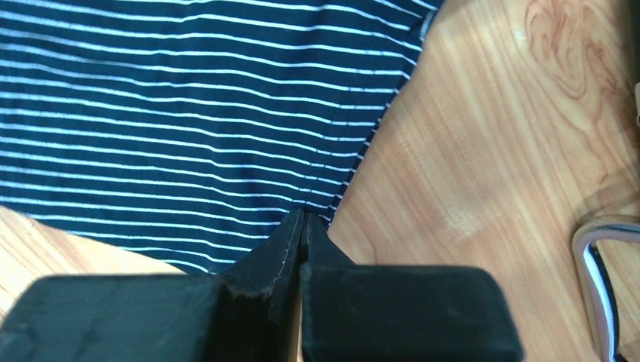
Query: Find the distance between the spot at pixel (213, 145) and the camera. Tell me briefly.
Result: The spot at pixel (213, 145) lies at roughly 5.6 inches from the camera.
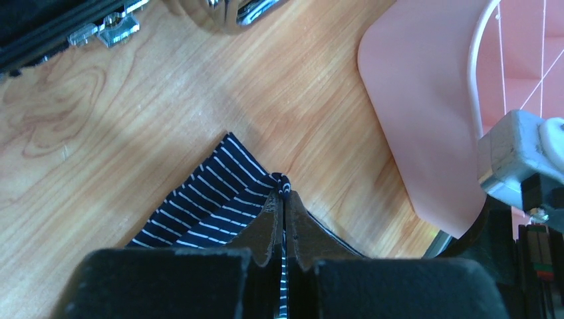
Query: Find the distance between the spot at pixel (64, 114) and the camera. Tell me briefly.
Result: The spot at pixel (64, 114) lies at roughly 4.7 inches from the camera.
